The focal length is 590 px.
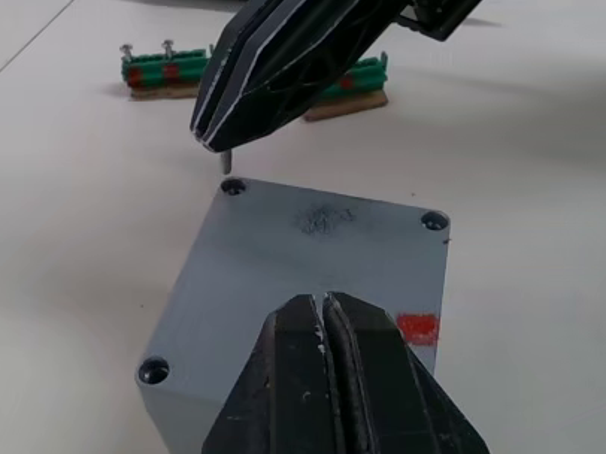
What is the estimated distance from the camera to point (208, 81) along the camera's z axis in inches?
6.66

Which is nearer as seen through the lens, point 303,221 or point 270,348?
point 270,348

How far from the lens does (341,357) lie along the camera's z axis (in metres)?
0.075

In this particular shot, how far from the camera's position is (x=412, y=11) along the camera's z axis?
17.3 cm

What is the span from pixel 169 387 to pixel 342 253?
5.8 cm

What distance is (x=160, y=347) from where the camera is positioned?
0.486 ft

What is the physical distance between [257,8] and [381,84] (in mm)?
149

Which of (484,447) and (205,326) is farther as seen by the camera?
(205,326)

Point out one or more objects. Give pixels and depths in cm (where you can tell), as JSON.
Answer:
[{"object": "flat grey lid", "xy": [323, 262], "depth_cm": 16.3}, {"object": "thin metal screw", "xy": [226, 178]}]

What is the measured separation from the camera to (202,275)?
0.535 feet

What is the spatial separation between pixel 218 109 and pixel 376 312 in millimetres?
101

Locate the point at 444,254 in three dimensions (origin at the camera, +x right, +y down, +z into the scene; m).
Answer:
(0.037, 0.008, 0.158)

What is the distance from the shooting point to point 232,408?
2.70 inches

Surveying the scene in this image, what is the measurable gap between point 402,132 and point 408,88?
1.44 inches

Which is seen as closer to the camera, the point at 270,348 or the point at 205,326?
the point at 270,348

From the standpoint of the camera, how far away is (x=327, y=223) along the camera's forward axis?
17.4 cm

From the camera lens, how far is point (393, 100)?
313mm

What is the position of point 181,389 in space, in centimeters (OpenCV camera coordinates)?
(-3.0, 4.0, 14.1)
